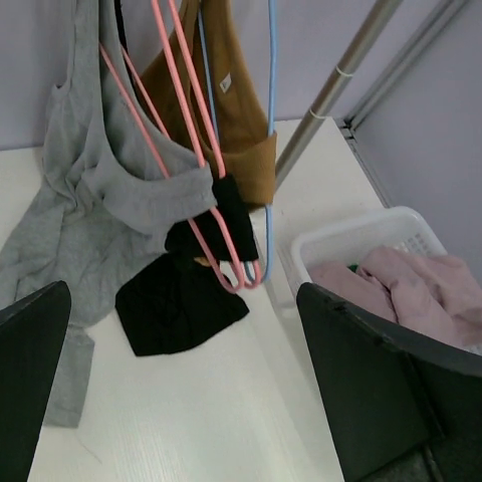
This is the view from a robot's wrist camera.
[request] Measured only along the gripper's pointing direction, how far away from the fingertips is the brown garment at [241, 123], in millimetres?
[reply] Still 210 mm.
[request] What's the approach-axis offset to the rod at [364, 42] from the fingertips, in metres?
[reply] Roughly 0.307 m.
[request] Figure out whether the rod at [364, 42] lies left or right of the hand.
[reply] My answer: right.
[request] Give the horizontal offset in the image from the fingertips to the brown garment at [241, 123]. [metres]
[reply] Should be 0.042 m to the right.
